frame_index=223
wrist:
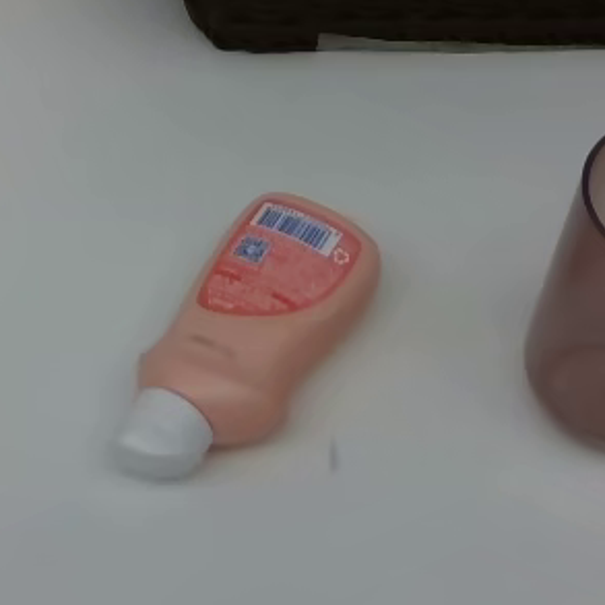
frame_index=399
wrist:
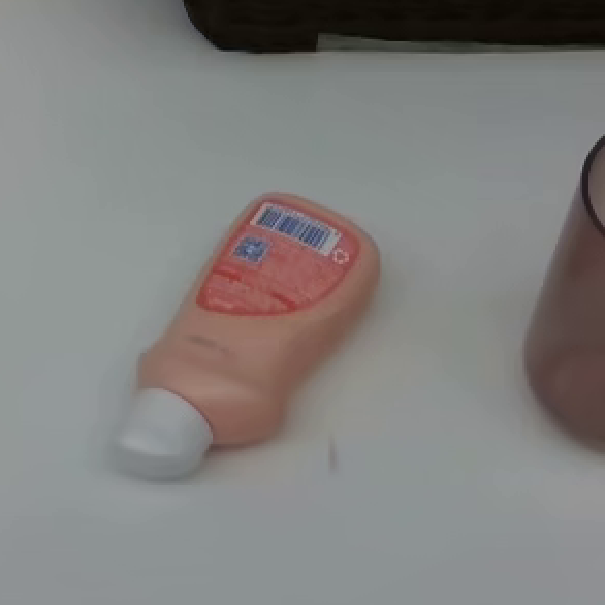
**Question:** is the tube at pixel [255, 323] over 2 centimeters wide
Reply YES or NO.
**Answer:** YES

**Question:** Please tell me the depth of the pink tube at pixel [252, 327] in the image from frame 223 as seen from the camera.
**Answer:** ~41.3 centimeters

